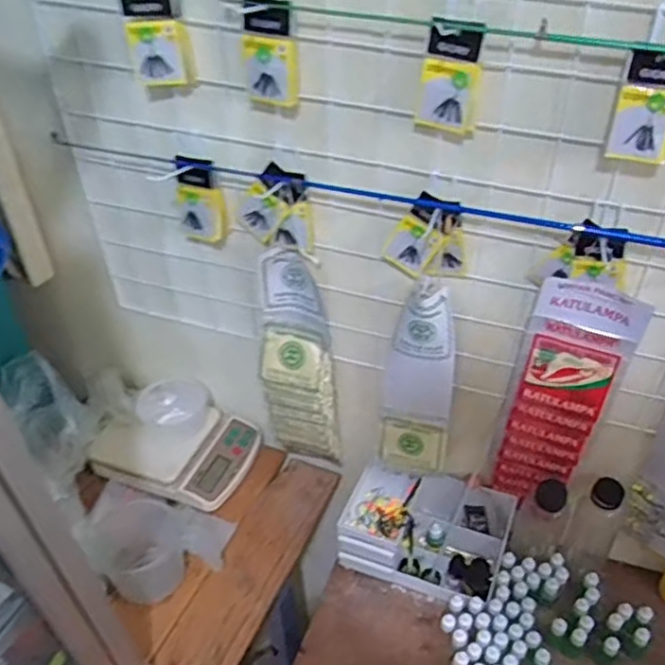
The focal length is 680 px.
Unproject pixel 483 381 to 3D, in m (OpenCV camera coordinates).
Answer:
(0.192, 0.062, 0.844)

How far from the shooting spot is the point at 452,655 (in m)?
0.86

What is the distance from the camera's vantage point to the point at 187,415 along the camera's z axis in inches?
40.58

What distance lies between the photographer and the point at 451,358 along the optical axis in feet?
2.65

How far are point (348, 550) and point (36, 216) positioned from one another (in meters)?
0.61

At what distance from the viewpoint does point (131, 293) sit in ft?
3.19

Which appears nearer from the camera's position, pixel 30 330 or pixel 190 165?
pixel 190 165

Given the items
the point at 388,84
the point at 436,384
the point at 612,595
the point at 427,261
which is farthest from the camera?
the point at 612,595

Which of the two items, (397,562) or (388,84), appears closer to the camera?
(388,84)

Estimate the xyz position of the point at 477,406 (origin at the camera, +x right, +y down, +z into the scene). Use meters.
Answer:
(0.189, 0.096, 0.867)

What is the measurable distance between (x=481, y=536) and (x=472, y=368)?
27.2 centimetres

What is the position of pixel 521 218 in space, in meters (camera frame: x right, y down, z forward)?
(0.188, -0.114, 0.666)

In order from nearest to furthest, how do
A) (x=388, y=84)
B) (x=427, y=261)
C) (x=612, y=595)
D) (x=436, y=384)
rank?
(x=388, y=84), (x=427, y=261), (x=436, y=384), (x=612, y=595)

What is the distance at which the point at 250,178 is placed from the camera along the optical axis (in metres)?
0.77

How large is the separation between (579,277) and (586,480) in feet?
1.06

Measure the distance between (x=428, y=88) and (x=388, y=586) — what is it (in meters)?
0.68

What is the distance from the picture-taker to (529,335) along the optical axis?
2.507 feet

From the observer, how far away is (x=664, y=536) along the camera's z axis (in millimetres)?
838

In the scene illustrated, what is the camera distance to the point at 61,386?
3.069 feet

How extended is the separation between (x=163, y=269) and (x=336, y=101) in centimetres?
35.5

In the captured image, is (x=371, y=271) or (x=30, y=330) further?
(x=30, y=330)

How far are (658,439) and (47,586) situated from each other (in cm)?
67.2

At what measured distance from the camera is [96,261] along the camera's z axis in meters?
0.95
